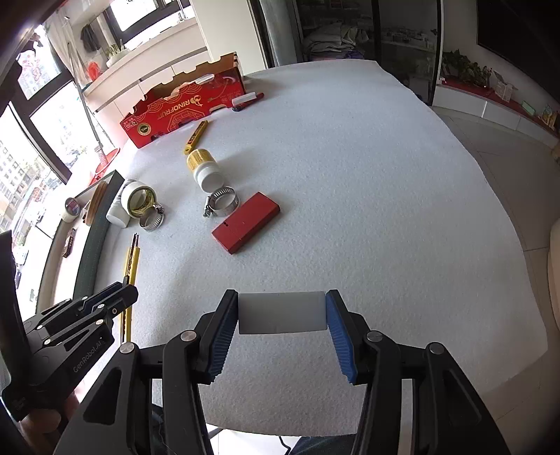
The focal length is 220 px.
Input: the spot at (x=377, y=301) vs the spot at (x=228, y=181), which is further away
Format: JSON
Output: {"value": "spot at (x=228, y=181)"}
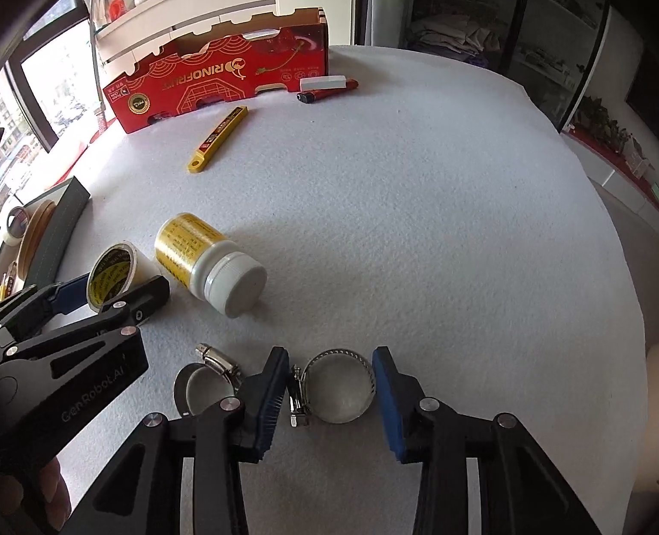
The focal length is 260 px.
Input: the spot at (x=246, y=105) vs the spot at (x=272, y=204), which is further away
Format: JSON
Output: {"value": "spot at (x=246, y=105)"}
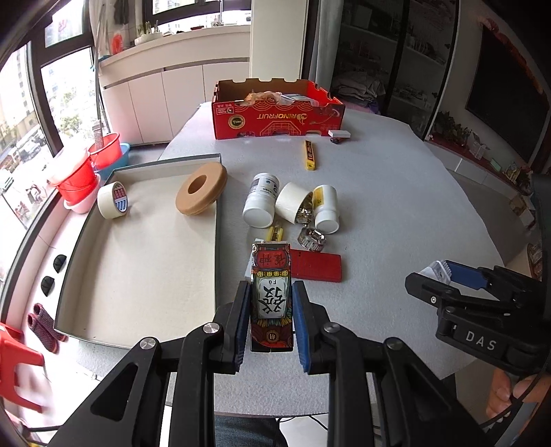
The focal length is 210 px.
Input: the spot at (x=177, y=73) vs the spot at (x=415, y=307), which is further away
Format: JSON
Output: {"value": "spot at (x=177, y=73)"}
